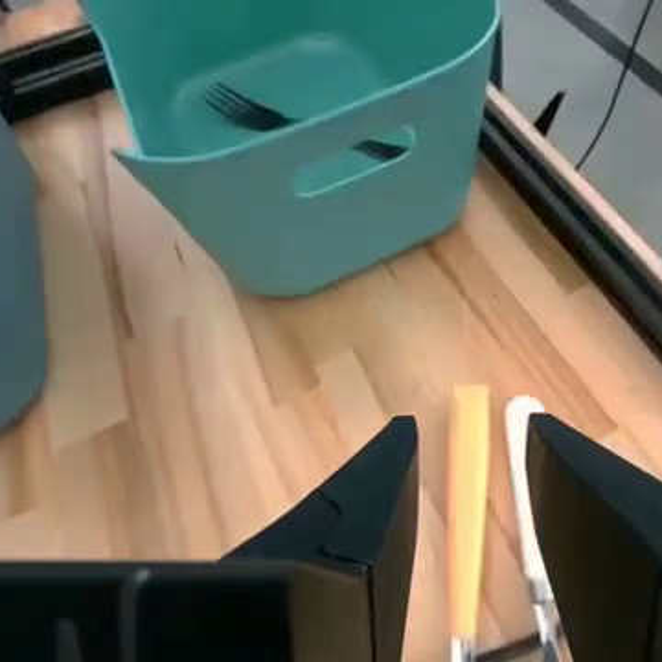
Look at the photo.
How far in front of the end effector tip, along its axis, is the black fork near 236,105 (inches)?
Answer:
About 14.4 inches, forward only.
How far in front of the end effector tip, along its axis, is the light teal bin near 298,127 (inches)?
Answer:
About 5.9 inches, forward only.
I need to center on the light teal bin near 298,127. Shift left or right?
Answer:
That's left.
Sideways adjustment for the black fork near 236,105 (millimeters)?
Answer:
From here, 146 millimeters left.
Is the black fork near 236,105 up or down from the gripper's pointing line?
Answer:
Go up.
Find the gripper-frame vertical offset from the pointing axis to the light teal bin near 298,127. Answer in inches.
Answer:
Move 1.9 inches up.
